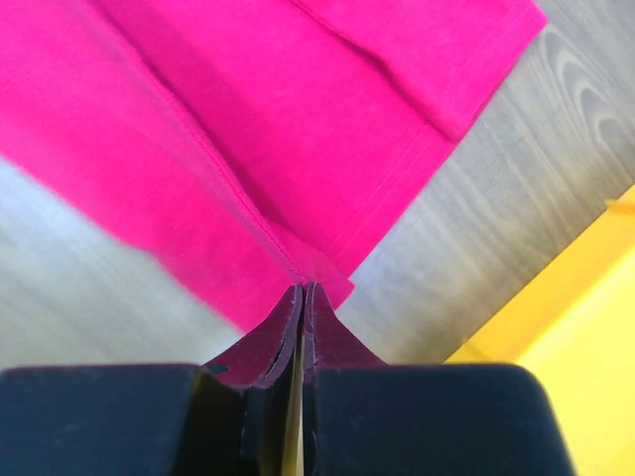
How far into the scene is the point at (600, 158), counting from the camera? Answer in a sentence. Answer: The point at (600, 158) sits about 24.9 cm away.
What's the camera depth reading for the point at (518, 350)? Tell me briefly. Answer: Somewhere near 19.7 cm.
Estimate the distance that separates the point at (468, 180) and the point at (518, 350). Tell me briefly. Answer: About 10.3 cm, straight-line.
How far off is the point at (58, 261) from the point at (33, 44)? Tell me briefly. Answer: Around 11.4 cm.
